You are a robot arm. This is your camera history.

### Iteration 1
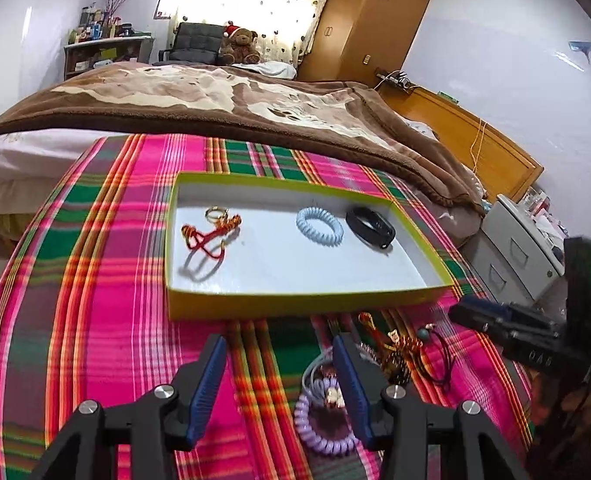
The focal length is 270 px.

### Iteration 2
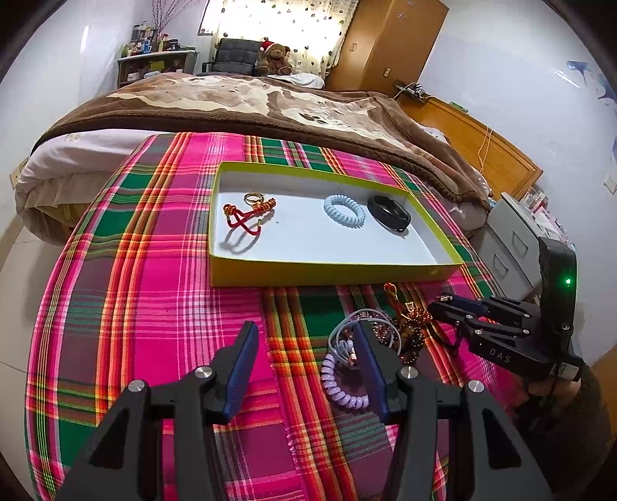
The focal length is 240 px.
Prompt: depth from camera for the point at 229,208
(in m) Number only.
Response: 0.19

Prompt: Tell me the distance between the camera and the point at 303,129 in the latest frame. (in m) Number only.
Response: 0.52

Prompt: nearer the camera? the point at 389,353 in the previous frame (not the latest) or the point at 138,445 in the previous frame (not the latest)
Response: point at 138,445 in the previous frame (not the latest)

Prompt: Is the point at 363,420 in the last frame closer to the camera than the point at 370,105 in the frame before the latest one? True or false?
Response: True

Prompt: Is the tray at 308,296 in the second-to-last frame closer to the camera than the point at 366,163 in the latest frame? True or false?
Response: True

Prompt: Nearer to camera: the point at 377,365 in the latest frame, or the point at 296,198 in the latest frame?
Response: point at 377,365 in the latest frame

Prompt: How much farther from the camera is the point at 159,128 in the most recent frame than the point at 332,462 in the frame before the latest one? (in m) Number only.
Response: 0.28

